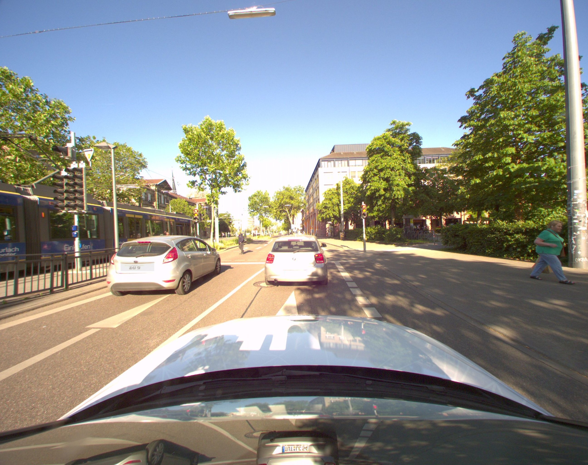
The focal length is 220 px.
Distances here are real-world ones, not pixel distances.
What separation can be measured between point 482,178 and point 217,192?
1937 cm

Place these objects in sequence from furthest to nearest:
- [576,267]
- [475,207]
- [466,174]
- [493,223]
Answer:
1. [475,207]
2. [466,174]
3. [493,223]
4. [576,267]

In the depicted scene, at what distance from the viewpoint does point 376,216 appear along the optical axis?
155ft

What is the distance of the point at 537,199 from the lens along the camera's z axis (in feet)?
36.6

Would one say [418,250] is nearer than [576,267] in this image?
No

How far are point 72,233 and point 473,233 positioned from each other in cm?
1811

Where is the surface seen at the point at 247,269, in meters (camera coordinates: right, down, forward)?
(-2.02, 1.51, 8.81)

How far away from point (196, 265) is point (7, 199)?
7.47m

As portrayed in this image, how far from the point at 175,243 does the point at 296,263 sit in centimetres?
313

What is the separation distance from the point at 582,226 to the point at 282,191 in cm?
7354

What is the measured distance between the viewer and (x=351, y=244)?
72.8ft

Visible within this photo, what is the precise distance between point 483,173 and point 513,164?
2.87m

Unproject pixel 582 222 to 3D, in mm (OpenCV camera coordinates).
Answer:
(8890, -272, 6879)

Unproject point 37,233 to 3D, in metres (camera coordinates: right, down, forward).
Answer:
(-9.88, 0.09, 8.34)

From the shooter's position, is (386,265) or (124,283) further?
(386,265)

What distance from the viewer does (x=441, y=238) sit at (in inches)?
536

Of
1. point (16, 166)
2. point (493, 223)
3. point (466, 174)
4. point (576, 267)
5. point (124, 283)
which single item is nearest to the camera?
point (124, 283)

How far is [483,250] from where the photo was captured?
10.8m

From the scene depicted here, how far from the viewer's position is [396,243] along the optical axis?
1873 centimetres

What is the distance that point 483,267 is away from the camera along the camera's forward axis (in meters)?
7.73

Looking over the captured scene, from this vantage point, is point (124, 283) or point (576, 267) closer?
point (124, 283)

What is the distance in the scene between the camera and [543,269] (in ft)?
19.7

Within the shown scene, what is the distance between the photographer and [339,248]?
1987cm
